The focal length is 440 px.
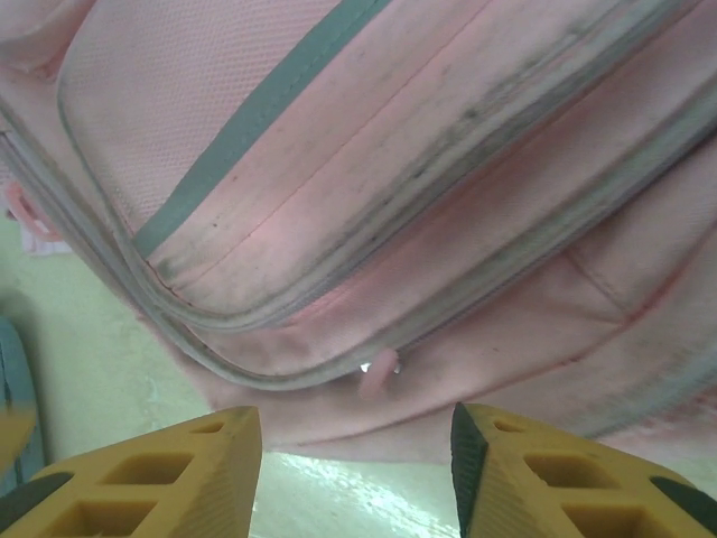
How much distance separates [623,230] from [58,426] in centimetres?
31.2

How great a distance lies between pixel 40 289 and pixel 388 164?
0.26 metres

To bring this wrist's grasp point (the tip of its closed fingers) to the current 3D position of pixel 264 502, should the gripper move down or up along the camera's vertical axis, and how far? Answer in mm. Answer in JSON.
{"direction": "down", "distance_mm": 81}

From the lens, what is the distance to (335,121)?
0.395ft

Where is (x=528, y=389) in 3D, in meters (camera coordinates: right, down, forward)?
(0.044, 0.032, 0.113)

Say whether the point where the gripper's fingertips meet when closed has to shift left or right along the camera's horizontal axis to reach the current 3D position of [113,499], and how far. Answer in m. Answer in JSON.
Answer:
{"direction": "left", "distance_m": 0.033}

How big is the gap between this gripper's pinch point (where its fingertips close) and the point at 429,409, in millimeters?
38

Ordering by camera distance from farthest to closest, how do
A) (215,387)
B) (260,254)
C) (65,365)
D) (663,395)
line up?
1. (65,365)
2. (215,387)
3. (260,254)
4. (663,395)

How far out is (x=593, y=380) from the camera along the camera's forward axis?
10.7cm

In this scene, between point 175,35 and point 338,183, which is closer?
point 338,183

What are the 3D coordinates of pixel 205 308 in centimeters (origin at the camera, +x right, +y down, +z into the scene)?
(-4.9, 1.4, 14.4)

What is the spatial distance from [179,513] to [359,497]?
16.0cm

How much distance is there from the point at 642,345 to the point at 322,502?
0.16m

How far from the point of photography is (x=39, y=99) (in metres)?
0.18

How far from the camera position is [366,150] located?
0.12 m

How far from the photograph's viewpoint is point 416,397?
126mm

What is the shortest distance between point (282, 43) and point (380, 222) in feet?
0.20

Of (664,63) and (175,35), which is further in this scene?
(175,35)

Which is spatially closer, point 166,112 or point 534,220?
point 534,220

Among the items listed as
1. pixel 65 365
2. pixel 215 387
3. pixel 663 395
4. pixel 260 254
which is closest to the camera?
pixel 663 395

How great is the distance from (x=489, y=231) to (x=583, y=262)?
24 millimetres

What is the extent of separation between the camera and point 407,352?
5.12 inches

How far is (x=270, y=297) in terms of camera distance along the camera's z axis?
0.434 feet

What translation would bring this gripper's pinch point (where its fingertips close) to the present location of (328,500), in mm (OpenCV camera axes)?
(-13, 74, 108)

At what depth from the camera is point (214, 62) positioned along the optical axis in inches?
5.43

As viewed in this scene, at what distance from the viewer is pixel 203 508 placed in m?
0.06

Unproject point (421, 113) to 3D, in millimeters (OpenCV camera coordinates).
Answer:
(17, -39, 113)
